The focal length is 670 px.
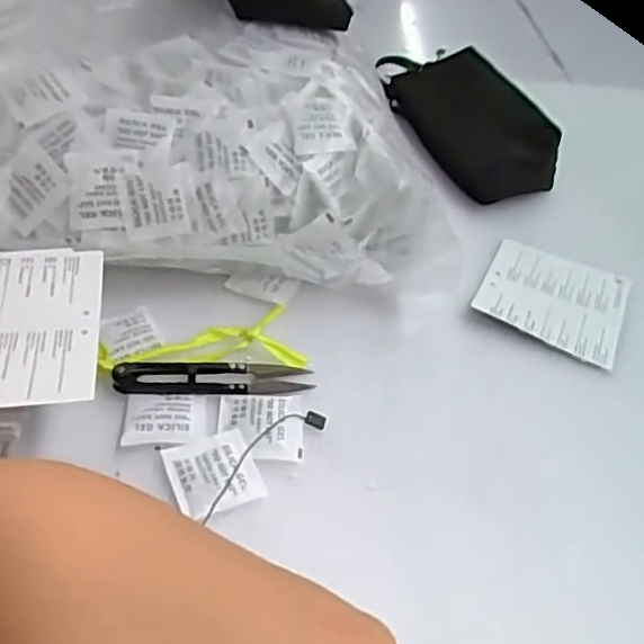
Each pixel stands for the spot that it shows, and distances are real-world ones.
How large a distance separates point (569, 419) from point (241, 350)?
0.617ft

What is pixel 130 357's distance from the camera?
369mm

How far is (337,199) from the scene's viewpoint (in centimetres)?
41.1

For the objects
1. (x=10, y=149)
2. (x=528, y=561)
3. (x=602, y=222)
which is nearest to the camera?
(x=528, y=561)

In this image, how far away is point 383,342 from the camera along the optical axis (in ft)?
1.325

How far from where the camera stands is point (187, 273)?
1.389 feet

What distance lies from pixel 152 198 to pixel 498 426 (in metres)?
0.232

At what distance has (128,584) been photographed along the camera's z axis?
0.141m

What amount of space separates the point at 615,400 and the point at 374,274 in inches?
6.27

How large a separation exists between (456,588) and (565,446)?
10.7cm

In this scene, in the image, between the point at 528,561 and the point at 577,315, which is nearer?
the point at 528,561

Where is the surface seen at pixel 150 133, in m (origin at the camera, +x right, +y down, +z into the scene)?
(-0.101, -0.111, 0.398)

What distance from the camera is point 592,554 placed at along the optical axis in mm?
320

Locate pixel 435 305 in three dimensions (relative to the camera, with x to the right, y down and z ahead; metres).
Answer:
(0.071, -0.010, 0.423)

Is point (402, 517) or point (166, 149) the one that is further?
point (166, 149)

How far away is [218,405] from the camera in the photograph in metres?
0.357

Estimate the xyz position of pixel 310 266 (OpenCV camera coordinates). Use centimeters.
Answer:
(-0.7, -3.3, 40.4)

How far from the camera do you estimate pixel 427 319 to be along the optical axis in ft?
1.378

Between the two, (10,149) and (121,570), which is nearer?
(121,570)

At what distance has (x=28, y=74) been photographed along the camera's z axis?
0.401 metres

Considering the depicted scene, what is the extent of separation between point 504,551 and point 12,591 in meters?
0.239

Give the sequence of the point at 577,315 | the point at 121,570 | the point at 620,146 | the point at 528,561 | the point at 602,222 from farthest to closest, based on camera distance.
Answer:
the point at 602,222, the point at 620,146, the point at 577,315, the point at 528,561, the point at 121,570

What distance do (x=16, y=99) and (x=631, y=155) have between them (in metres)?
0.838
